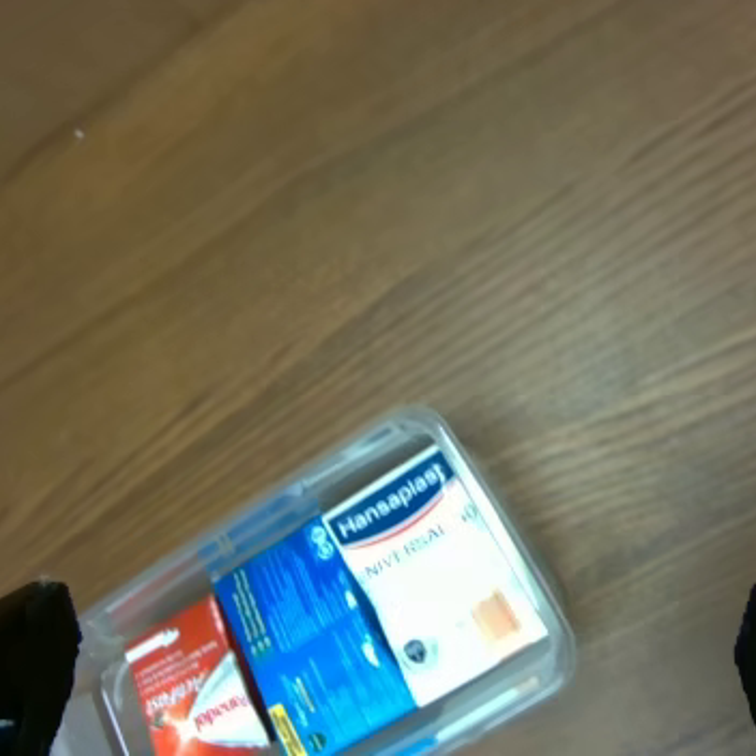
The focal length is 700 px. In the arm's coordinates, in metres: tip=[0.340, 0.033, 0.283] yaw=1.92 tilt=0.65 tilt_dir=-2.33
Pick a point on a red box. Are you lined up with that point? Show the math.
Red box: at (181, 658)
Where the gripper would land if lowered straight down: (576, 506)
Error right in the picture ≈ -0.221 m
Error up in the picture ≈ -0.090 m
Picture right, in the arm's axes = (cos(yaw), sin(yaw)) = (cos(1.92), sin(1.92)) = (-0.342, 0.940)
Picture up, in the arm's axes = (-sin(yaw), cos(yaw)) = (-0.940, -0.342)
Move = error right × picture right + error up × picture up = -0.221 × (-0.342, 0.940) + (-0.090) × (-0.940, -0.342) = (0.160, -0.177) m
Target = tip + move = (0.340, 0.033) + (0.160, -0.177) = (0.500, -0.144) m
Distance to move = √(0.160² + (-0.177)²) = 0.239 m
Lined up (within 0.02 m)? 0.239 ≥ 0.02, so no
